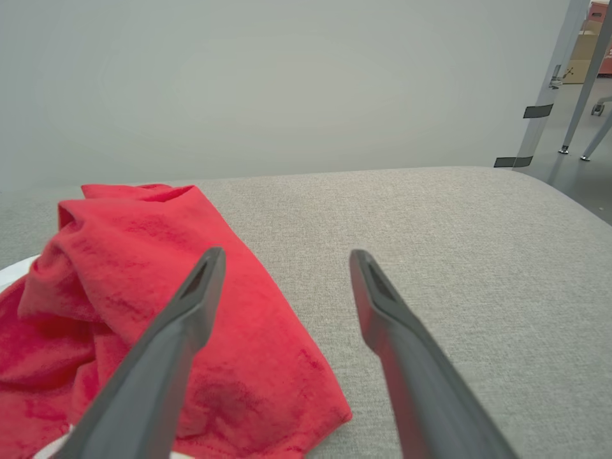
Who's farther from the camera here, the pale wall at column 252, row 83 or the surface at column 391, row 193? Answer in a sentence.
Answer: Between the pale wall at column 252, row 83 and the surface at column 391, row 193, the greater distance from the camera belongs to the pale wall at column 252, row 83.
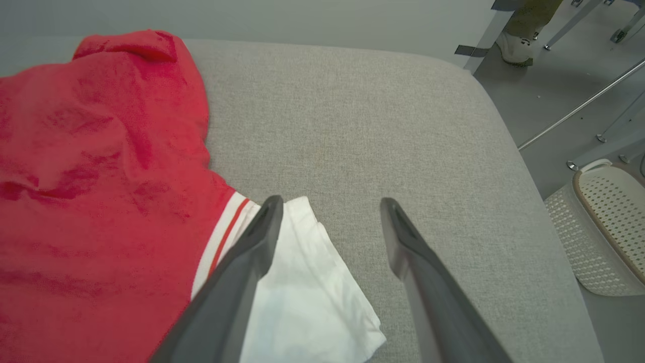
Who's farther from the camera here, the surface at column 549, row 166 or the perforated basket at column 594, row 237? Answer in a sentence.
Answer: Between the surface at column 549, row 166 and the perforated basket at column 594, row 237, the greater distance from the camera belongs to the surface at column 549, row 166.
